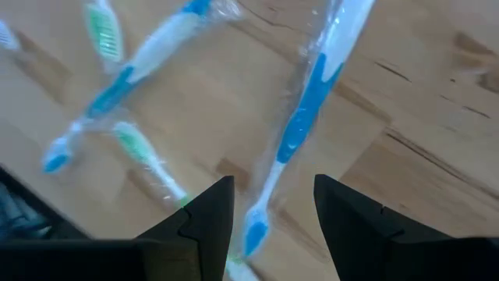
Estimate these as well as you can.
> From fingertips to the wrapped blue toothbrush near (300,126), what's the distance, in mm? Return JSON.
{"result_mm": 38}
